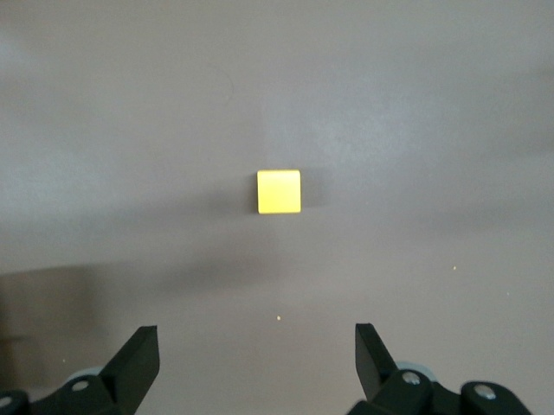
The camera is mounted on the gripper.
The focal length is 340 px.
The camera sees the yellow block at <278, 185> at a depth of 39 cm.
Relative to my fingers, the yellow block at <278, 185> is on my right.
